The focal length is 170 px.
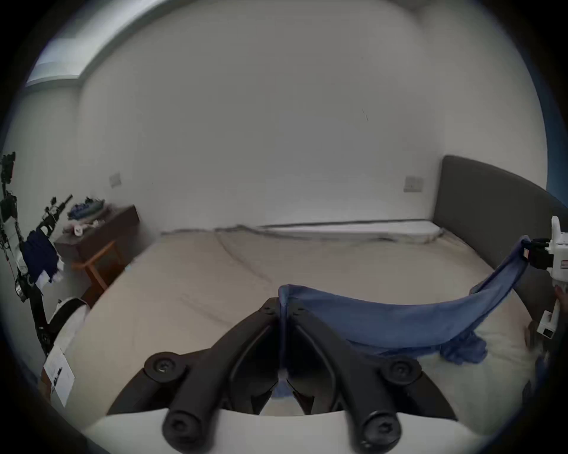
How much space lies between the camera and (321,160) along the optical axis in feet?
2.81

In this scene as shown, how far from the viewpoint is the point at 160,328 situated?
37.4 centimetres

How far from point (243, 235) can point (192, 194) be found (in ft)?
1.37

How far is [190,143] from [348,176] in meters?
0.93

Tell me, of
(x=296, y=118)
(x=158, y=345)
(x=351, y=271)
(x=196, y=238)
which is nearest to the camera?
(x=158, y=345)

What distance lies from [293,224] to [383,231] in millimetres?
535

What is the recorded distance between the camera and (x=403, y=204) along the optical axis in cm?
98.1

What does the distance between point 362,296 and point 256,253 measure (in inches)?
18.97

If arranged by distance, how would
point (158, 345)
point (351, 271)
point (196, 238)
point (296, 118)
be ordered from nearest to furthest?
point (158, 345) → point (351, 271) → point (296, 118) → point (196, 238)

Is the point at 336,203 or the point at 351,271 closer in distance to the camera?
the point at 351,271

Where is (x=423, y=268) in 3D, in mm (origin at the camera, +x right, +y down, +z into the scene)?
(598, 177, 547)

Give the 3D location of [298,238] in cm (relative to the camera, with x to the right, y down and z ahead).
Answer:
(7.0, 5.5, 86.3)

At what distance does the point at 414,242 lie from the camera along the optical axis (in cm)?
73.3

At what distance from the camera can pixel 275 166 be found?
872 mm

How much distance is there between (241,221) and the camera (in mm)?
1016

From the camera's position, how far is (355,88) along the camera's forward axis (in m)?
0.66

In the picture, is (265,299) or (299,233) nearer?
(265,299)

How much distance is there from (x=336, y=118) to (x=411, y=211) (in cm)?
84.5

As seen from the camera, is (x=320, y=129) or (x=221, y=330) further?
(x=320, y=129)

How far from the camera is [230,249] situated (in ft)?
2.58

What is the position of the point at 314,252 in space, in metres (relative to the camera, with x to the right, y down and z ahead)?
(0.132, 0.110, 0.735)

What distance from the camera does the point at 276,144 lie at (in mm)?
814

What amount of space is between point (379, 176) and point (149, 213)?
1.57 meters
